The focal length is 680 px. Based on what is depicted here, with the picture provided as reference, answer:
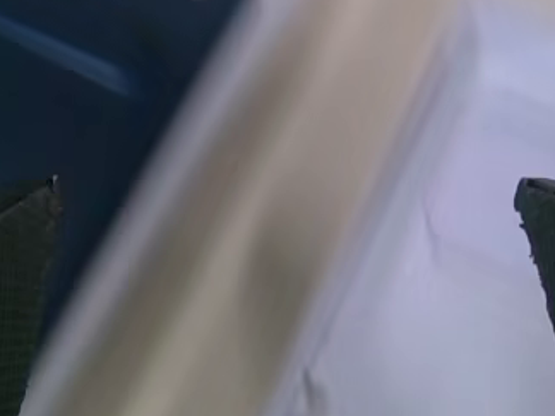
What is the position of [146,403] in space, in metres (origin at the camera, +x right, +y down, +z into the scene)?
(-0.027, 0.040, 0.142)

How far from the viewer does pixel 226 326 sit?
0.482ft

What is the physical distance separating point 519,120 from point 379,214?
0.133 feet

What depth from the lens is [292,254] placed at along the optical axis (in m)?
0.15

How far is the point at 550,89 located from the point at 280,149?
0.215 ft

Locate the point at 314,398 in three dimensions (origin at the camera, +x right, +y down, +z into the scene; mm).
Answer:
(7, 39, 142)

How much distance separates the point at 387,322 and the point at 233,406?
3.7cm

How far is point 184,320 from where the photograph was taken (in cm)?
14.7

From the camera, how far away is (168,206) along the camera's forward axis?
0.15m

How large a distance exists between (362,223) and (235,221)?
0.093ft

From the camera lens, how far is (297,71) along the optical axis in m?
0.16

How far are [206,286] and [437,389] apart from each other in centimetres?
5.2

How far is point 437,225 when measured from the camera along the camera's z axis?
153 mm

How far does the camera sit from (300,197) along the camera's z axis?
0.15 metres

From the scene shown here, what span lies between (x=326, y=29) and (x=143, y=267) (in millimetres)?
73

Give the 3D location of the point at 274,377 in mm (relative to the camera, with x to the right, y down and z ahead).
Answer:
(-1, 35, 144)

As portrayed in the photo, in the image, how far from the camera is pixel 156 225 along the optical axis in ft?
0.50

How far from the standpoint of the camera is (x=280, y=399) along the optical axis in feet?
0.47
